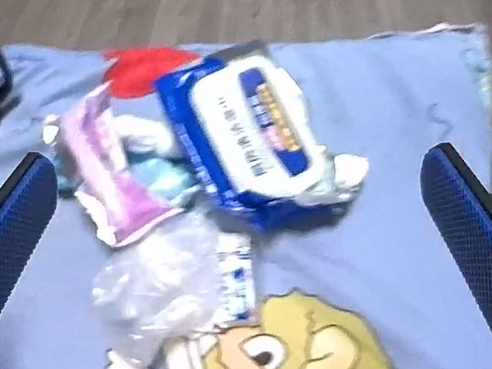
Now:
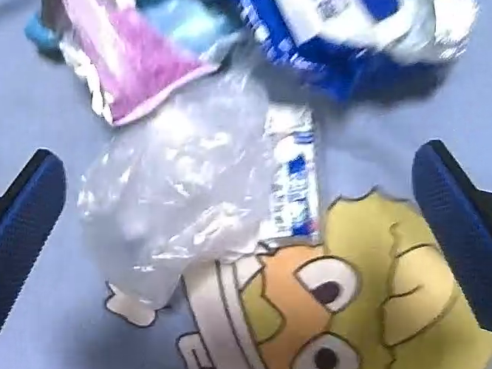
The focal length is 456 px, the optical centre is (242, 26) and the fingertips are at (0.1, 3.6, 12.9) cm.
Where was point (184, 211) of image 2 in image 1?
[163, 300]
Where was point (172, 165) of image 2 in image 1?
[154, 271]
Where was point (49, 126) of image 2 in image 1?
[63, 244]
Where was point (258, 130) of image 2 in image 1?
[210, 250]
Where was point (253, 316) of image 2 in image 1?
out of view
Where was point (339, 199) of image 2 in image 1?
[270, 295]
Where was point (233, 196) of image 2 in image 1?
[194, 290]
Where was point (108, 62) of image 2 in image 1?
[110, 206]
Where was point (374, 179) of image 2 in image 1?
[294, 282]
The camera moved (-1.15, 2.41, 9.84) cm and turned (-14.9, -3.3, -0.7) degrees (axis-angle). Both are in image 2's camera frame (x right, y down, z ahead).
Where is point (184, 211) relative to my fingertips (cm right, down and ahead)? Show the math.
Match in image 1: (163, 300)
Lens distortion: too large to triangulate
Estimated depth ≈ 14.6 cm
Right of the camera ≈ -2.0 cm
Down from the camera ≈ 6.3 cm
Offset = (right, down, depth) - fingertips = (-2.0, 6.3, 14.6) - (0.1, 3.6, 12.9) = (-2.1, 2.7, 1.7) cm
Between the fingers? no
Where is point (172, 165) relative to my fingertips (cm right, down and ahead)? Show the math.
Match in image 1: (154, 271)
Lens distortion: too large to triangulate
Estimated depth ≈ 15.2 cm
Right of the camera ≈ -2.4 cm
Down from the camera ≈ 4.8 cm
Offset = (right, down, depth) - fingertips = (-2.4, 4.8, 15.2) - (0.1, 3.6, 12.9) = (-2.5, 1.2, 2.3) cm
Between the fingers? no
